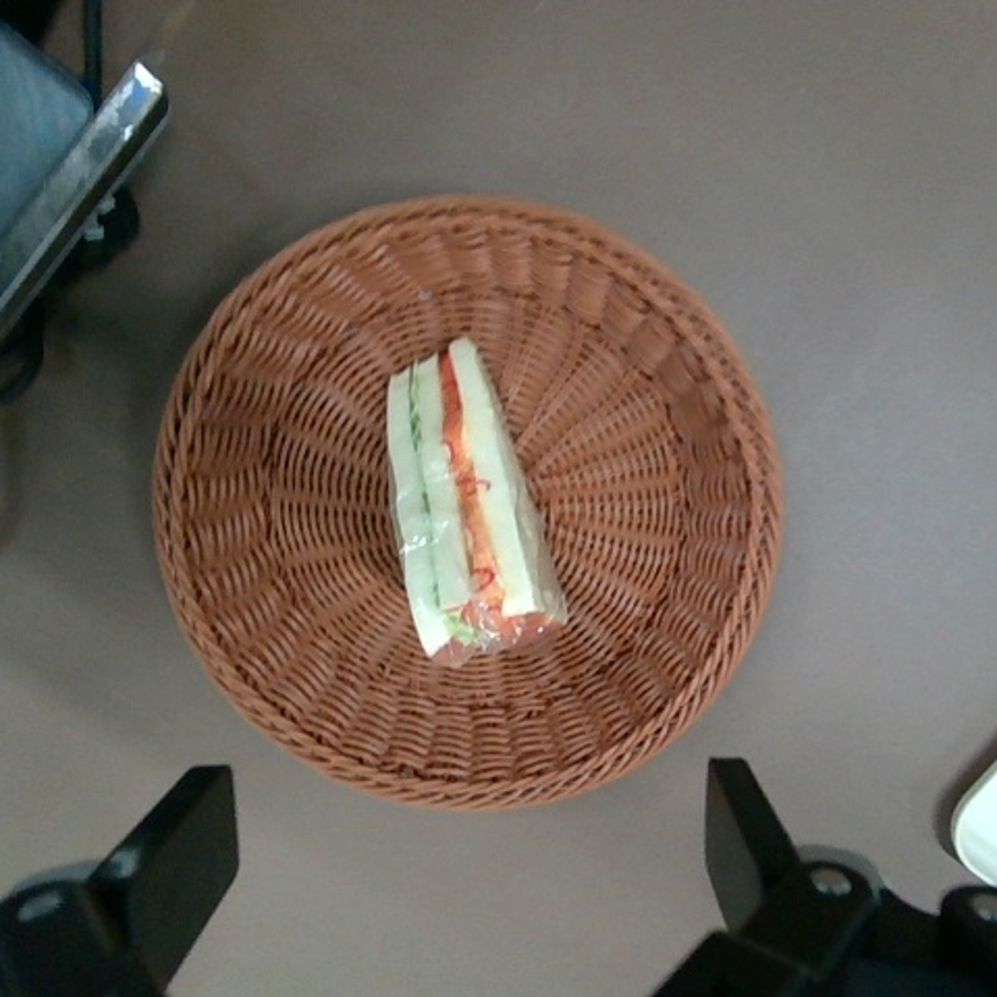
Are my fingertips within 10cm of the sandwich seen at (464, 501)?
no

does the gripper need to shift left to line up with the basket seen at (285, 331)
yes

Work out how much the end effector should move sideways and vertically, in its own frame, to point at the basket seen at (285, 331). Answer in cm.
13cm left / 10cm up

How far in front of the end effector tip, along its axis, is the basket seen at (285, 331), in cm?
about 23cm

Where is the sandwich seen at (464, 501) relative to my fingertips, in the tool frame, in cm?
3cm left / 3cm up / 18cm forward

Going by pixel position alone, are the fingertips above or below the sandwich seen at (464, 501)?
below

